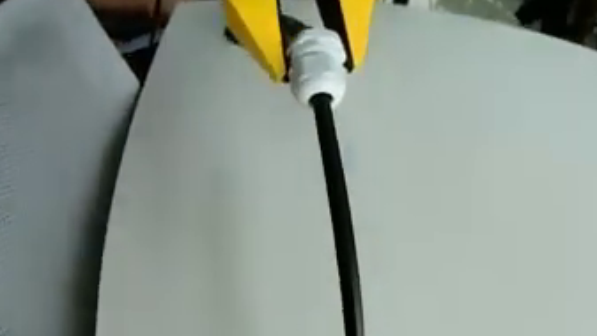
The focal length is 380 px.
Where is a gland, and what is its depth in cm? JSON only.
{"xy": [312, 68], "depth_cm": 11.7}
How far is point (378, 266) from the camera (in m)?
0.263
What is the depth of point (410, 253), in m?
0.274
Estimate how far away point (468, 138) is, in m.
0.372
